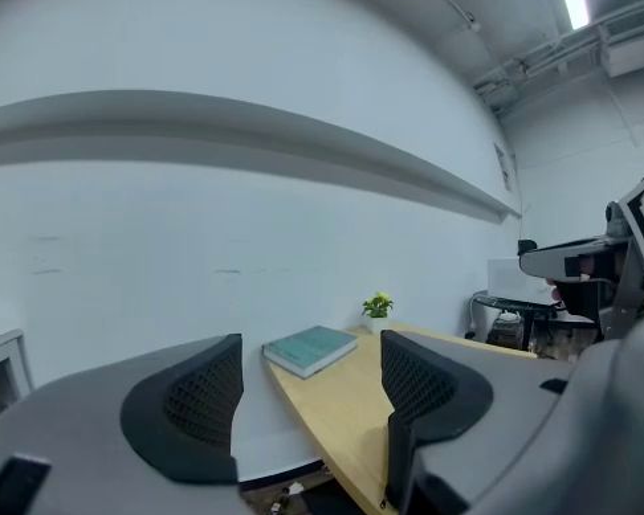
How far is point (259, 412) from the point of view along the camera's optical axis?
0.625 m

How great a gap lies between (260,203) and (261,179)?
0.286 ft

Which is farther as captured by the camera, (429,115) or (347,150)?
(429,115)

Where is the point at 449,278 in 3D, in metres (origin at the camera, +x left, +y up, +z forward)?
(-0.838, -0.153, 1.199)

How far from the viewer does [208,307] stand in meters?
0.560

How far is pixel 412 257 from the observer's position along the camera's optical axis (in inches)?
39.49

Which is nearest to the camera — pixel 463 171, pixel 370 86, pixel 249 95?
pixel 249 95

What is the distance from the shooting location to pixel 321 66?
22.71 inches

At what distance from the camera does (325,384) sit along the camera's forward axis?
0.421 m

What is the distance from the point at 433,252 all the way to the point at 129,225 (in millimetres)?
1401

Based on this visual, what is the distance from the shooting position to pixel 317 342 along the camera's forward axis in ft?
1.922

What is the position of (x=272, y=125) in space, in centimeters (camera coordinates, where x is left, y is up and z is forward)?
(16.7, 44.6, 57.4)

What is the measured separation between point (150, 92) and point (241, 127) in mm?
314

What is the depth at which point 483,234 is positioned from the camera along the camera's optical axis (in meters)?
1.537

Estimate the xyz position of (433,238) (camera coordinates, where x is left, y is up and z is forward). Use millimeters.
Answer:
(-671, 100, 1110)

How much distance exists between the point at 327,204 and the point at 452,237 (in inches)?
39.03

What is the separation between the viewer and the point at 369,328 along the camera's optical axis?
76.3 centimetres

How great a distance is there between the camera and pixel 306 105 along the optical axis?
54.4 cm

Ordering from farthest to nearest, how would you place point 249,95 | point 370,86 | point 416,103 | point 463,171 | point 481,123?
1. point 481,123
2. point 463,171
3. point 416,103
4. point 370,86
5. point 249,95

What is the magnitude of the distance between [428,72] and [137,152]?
1872 millimetres

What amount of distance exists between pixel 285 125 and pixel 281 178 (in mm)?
187

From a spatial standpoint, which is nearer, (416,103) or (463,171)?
(416,103)

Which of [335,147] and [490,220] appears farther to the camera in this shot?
[490,220]
